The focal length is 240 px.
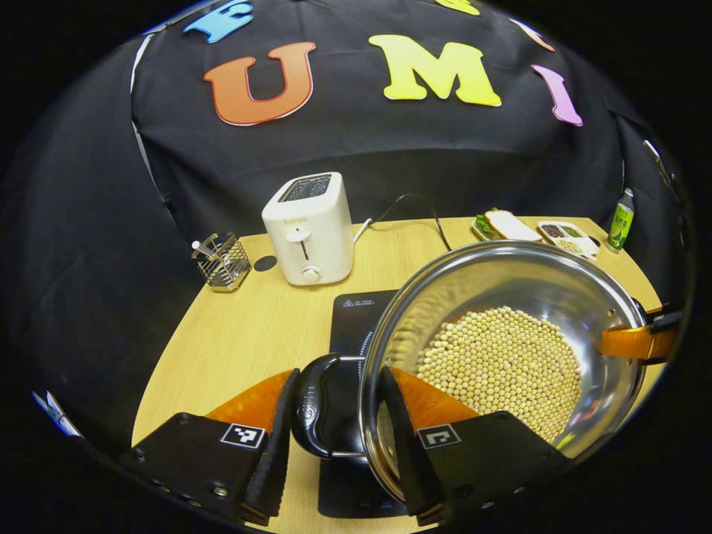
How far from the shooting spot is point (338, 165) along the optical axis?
1.751 ft

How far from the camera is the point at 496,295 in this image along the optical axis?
0.688 ft

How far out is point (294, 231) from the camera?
12.94 inches

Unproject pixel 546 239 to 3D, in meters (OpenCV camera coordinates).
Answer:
(0.442, -0.073, 0.416)

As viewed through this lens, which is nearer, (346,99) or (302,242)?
(302,242)

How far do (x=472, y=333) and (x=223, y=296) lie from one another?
413 mm

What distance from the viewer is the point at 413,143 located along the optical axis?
0.502m

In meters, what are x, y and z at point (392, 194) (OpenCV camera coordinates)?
(0.096, -0.213, 0.584)

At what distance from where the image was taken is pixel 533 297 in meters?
0.199

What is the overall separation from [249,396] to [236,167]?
0.611 metres

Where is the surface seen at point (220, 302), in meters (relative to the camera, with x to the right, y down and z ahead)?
(-0.249, 0.075, 0.382)

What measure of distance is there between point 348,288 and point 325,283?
0.144 feet

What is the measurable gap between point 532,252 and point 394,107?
1.652 feet

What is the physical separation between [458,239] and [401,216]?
194mm

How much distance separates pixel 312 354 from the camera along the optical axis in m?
0.283

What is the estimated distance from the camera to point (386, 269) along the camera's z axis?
42.3cm

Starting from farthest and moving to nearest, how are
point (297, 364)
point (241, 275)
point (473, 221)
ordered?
point (473, 221)
point (241, 275)
point (297, 364)

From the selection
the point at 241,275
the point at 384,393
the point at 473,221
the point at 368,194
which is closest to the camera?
the point at 384,393

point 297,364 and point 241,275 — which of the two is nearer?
point 297,364

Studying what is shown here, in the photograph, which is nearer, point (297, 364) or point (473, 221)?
point (297, 364)

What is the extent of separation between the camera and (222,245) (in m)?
0.367

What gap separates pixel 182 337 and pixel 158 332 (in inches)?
14.30

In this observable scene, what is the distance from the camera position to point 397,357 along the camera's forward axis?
0.164 meters
